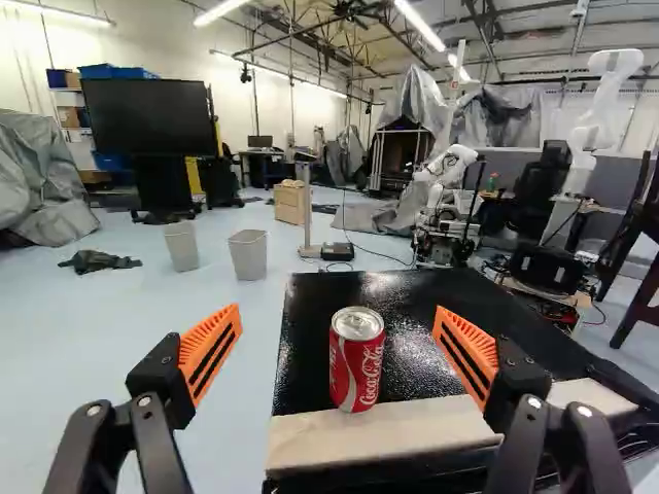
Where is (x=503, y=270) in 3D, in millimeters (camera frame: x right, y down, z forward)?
(1050, 77, 1573)

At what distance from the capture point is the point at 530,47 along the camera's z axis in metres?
5.826

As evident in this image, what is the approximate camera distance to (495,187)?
2.965 metres

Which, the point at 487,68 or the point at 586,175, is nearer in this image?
the point at 586,175

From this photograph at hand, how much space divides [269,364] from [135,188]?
5.116 metres

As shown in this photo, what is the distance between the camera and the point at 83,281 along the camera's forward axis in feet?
6.722

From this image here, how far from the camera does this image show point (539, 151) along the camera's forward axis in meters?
2.685

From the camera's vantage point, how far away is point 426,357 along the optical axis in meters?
0.358

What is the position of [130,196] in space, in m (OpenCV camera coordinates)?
(-4.177, -1.245, 4.846)

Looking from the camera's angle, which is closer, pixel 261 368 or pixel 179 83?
pixel 261 368

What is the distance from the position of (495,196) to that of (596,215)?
109.5cm

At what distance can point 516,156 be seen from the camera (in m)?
2.822

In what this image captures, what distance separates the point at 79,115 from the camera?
3.296 metres

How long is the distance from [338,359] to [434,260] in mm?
2427

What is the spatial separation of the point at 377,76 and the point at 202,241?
760.0cm

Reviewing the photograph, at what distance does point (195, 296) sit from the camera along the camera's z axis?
1903mm

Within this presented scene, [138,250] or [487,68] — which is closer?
[138,250]

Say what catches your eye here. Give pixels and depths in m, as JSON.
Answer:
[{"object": "red soda can", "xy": [357, 364], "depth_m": 0.246}]
